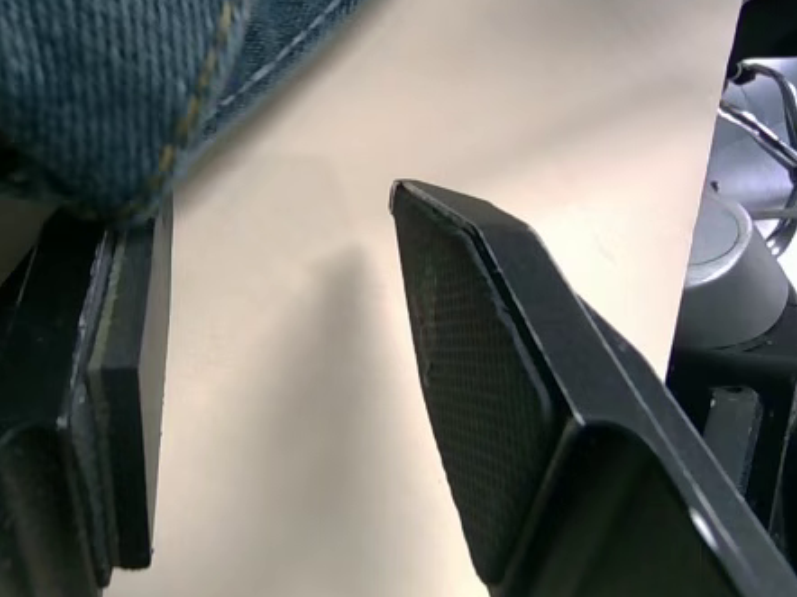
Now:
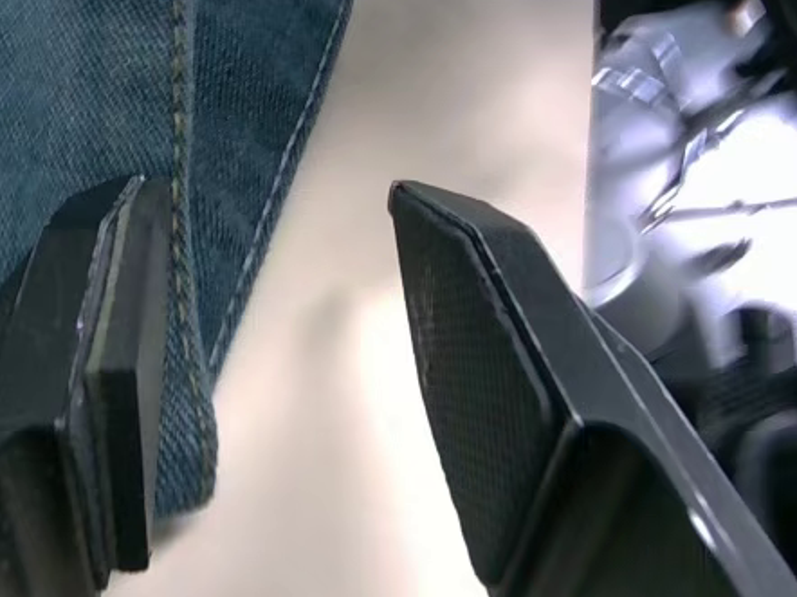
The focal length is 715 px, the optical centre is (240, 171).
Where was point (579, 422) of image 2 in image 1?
on the gripper
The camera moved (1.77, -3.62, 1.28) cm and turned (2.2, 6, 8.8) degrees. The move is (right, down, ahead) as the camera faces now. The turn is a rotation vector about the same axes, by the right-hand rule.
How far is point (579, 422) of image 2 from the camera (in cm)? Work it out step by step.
In image 1: it moves with the camera, so can't triangulate
Depth by eye ≈ 5.6 cm
